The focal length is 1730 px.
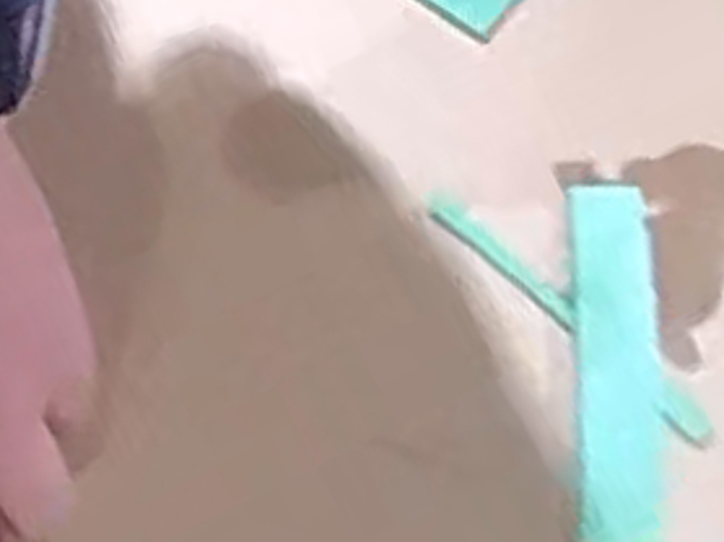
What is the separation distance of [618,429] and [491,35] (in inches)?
4.61

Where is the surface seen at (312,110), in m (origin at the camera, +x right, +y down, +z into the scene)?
(-0.014, -0.045, 0.480)

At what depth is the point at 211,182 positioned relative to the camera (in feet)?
1.543

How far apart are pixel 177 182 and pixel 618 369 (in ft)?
0.422

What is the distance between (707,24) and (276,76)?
12.5cm

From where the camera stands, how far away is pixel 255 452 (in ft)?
1.466

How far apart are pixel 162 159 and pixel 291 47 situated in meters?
0.050

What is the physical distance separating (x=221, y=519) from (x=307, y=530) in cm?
2.2

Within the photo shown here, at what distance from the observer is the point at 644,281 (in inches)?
18.51

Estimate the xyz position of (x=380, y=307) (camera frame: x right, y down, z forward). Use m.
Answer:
(0.005, 0.010, 0.462)

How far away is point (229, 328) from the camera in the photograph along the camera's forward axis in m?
0.458

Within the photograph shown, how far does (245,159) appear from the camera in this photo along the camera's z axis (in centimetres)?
47.3

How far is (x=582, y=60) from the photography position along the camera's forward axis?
0.490 meters

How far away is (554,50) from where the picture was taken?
0.490 m

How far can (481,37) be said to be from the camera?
1.604ft

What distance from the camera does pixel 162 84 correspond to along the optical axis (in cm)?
47.8

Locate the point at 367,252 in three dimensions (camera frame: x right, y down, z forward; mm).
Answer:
(1, -5, 466)
